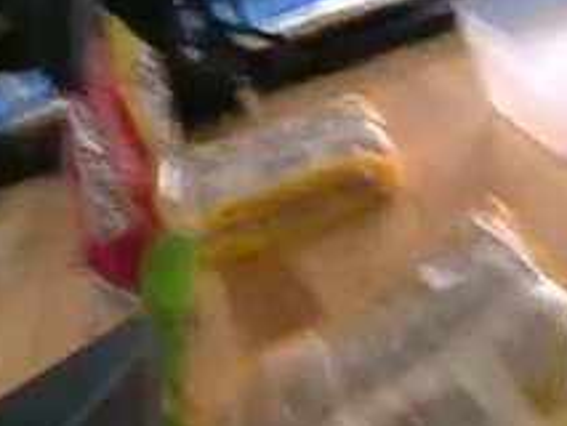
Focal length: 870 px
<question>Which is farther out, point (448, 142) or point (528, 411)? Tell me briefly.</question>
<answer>Point (448, 142), I'd say.</answer>
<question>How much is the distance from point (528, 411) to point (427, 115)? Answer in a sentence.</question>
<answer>It's about 35.8 centimetres.</answer>
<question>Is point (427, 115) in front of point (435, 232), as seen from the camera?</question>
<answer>No</answer>
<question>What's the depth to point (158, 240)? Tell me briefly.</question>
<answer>Approximately 27.5 centimetres.</answer>
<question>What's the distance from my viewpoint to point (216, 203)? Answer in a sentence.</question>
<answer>The depth is 46.6 centimetres.</answer>
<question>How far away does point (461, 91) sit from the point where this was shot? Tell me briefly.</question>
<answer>Somewhere near 57.7 centimetres.</answer>
